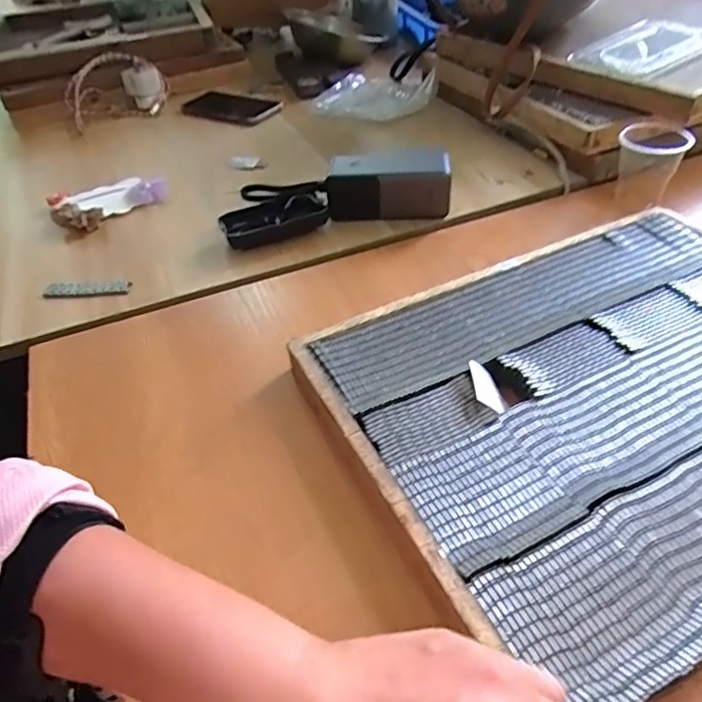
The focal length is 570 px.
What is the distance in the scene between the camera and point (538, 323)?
0.446 metres

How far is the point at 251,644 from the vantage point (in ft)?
0.684

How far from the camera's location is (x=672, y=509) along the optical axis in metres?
0.325

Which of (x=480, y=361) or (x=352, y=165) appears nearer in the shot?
(x=480, y=361)

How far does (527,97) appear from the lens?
0.700 metres

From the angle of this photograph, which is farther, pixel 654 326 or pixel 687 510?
pixel 654 326

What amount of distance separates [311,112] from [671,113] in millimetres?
505

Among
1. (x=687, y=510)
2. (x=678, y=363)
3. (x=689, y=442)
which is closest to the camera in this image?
(x=687, y=510)

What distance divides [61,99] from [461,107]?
0.630 meters

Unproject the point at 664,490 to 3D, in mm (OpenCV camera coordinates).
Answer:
(185, 82, 334)

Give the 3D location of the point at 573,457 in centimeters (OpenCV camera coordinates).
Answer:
(14.0, 6.7, 35.5)

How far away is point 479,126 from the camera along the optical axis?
76.6cm

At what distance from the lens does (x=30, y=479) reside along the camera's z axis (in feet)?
0.809

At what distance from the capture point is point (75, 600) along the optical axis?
0.219 m

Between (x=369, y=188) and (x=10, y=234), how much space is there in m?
0.666

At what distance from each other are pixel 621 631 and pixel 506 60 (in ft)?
2.288

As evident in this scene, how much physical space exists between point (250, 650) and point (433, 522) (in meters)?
0.148

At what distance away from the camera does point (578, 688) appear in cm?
26.3

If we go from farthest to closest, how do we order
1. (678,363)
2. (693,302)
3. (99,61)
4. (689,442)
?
(99,61), (693,302), (678,363), (689,442)

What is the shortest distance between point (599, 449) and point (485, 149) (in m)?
0.475

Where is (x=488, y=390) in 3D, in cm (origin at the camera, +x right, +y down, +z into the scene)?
(9.7, 2.8, 39.9)

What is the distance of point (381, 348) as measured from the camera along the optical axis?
1.431ft
